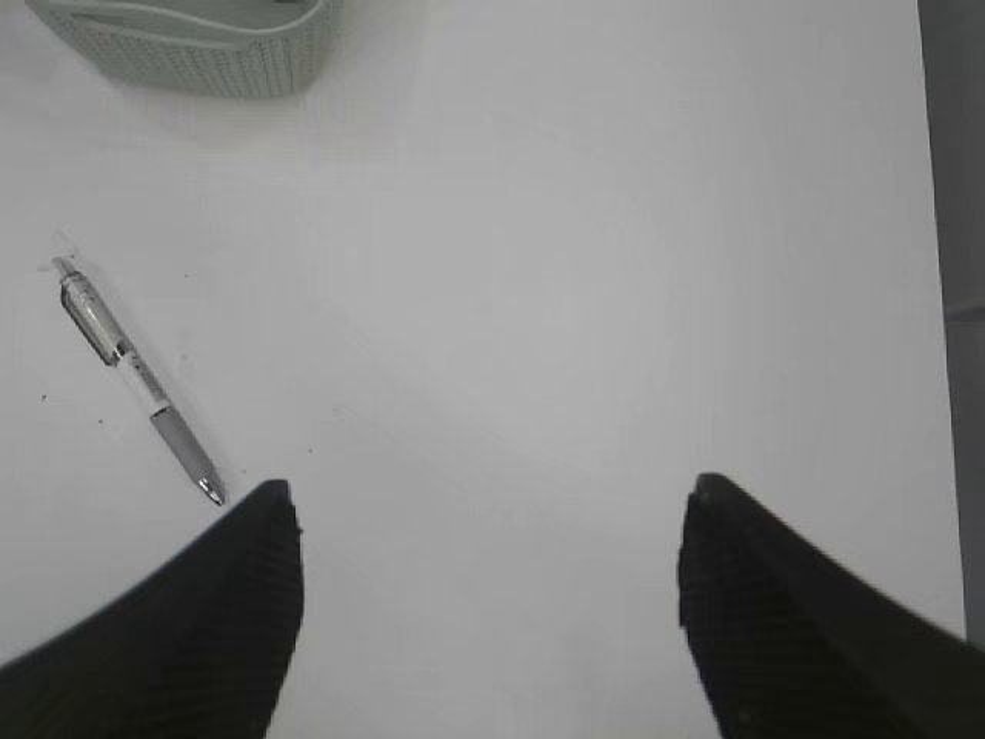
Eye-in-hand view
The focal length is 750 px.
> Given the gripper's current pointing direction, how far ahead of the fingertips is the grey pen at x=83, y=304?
26.0 cm.
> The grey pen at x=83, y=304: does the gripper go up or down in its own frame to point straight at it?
Down.
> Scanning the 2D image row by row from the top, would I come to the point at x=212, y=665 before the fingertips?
No.
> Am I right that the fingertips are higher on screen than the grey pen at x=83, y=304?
No.
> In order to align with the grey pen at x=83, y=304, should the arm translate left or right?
Left.
